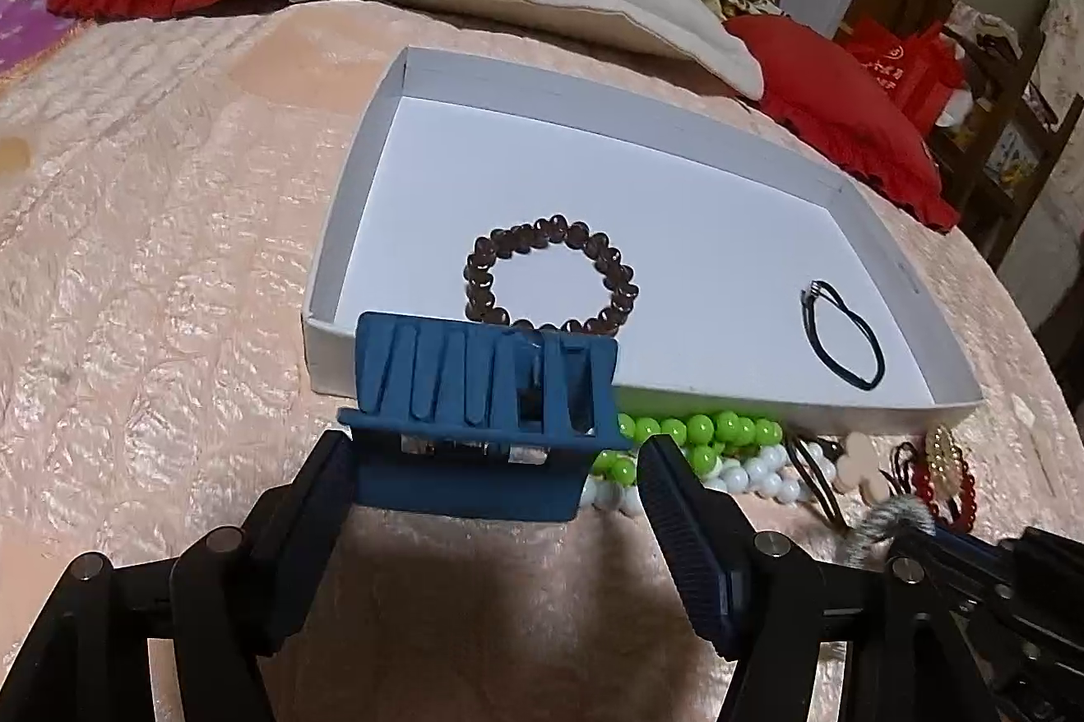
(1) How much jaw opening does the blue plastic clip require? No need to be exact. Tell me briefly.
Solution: I'd say 6 cm.
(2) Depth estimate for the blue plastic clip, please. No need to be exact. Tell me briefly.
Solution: Approximately 10 cm.
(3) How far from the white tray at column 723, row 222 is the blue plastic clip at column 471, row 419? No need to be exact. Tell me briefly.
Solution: About 22 cm.
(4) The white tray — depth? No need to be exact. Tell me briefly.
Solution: It's about 26 cm away.
